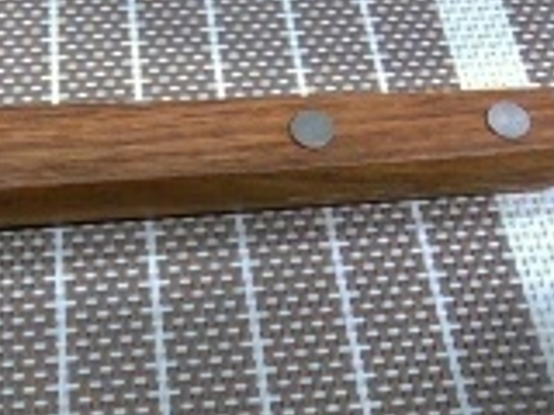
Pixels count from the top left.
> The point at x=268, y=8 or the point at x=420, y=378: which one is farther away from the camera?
point at x=268, y=8
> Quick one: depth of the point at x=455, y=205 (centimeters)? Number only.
11.3
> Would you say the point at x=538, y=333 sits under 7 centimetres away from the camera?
nope
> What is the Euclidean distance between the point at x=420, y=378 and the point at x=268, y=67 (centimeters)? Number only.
5.3
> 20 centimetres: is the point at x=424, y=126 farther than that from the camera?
nope
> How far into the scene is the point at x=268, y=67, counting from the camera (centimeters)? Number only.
12.0
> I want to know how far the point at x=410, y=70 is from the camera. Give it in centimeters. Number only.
12.4
